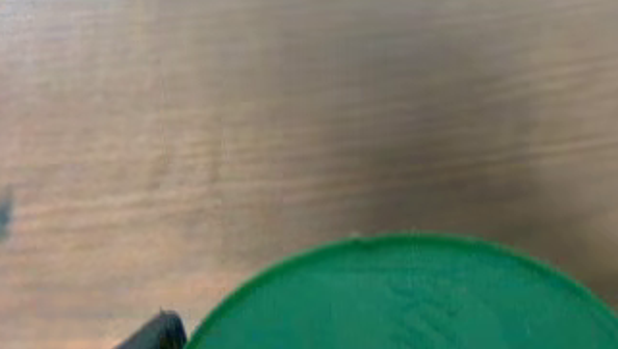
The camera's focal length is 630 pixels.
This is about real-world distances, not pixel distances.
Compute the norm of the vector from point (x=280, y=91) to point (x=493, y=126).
I get 10.0 cm.
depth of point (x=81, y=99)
29.4 cm or so.
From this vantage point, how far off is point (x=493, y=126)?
Estimated at 27.9 cm.
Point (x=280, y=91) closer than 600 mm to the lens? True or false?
True
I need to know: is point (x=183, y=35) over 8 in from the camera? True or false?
True
